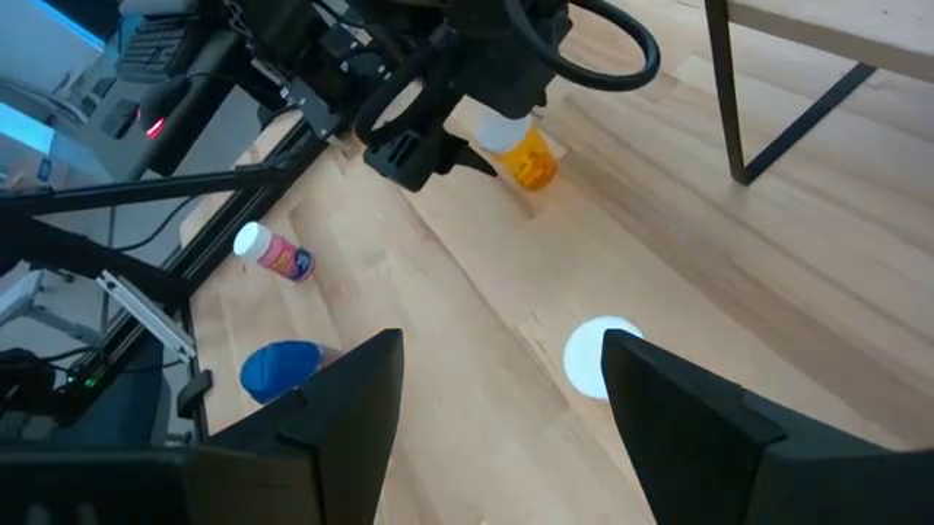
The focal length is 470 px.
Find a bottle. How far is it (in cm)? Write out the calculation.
Position in the image: (511, 137)
Endpoints: (500, 161), (535, 126)
Apparent span = √((535 − 500)² + (161 − 126)²) = 49 px
Actual span ≈ 3.7 cm
Depth = focal length × actual span ÷ apparent span = 470 × 3.7 ÷ 49 = 35.5 cm
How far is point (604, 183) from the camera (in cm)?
37.3
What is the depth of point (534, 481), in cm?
30.7
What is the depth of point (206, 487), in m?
0.038
